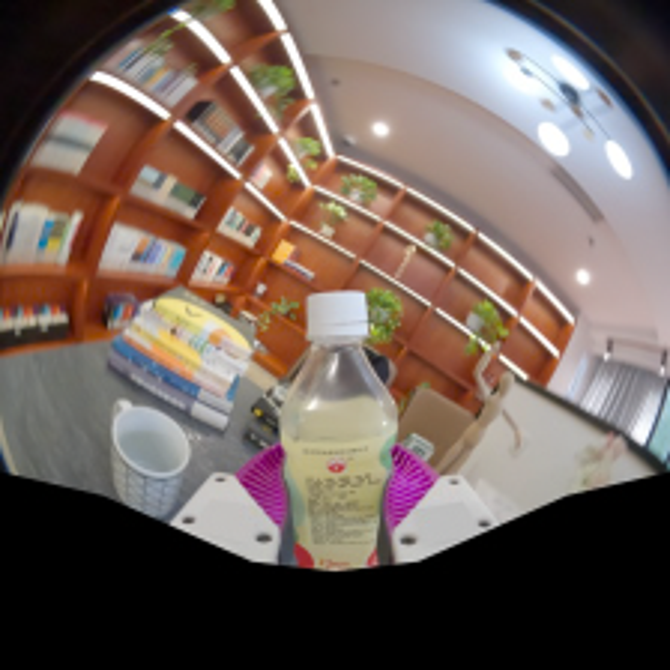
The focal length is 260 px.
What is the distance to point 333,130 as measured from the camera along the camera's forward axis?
2.009 metres

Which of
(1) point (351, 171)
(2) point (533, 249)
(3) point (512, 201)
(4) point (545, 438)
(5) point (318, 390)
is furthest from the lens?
(1) point (351, 171)

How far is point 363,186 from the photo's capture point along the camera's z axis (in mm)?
2257

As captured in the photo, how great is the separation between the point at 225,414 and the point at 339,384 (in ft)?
1.115

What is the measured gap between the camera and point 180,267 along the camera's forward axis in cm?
161.8

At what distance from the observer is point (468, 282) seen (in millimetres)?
2318

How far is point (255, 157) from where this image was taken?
148.4 cm

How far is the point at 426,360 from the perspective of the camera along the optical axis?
2.392m

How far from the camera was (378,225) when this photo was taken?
2286 millimetres

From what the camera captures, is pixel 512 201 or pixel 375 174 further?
pixel 375 174

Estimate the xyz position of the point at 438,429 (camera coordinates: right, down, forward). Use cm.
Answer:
(45.3, 42.7, 105.0)

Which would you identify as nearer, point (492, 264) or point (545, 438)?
point (545, 438)

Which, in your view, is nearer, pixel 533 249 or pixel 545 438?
pixel 545 438

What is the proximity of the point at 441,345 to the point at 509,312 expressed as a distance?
83.3 centimetres

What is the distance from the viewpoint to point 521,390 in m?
1.024

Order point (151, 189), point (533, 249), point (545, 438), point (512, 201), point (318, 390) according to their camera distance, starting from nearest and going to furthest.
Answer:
point (318, 390)
point (545, 438)
point (151, 189)
point (512, 201)
point (533, 249)

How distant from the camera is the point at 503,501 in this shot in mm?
444

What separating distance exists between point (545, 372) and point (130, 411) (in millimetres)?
3202

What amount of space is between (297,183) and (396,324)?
1806 millimetres

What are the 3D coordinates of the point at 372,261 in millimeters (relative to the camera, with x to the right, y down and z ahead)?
(346, -696, 2454)

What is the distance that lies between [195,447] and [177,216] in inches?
56.31

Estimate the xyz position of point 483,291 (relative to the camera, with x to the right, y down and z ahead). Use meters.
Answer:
(1.440, -0.413, 2.263)

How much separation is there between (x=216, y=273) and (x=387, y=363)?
1816mm
